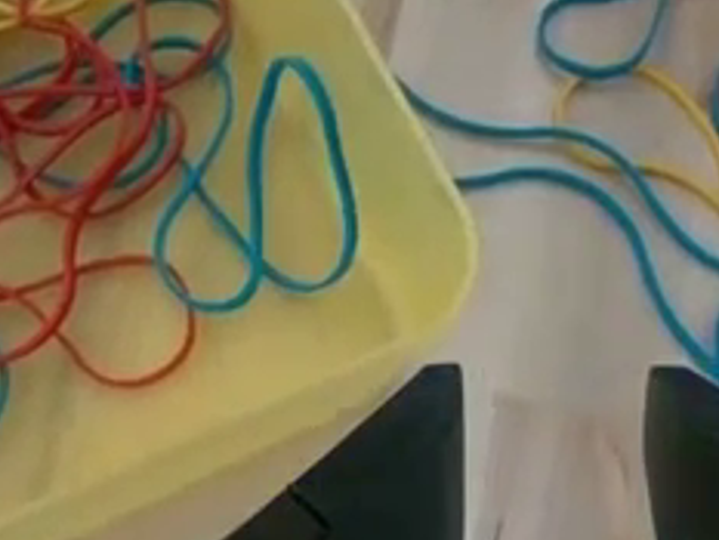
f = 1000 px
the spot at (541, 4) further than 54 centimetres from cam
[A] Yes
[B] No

B

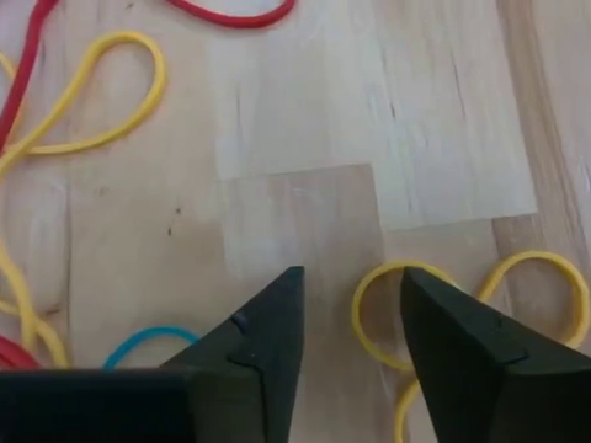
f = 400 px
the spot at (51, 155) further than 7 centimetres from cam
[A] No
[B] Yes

B

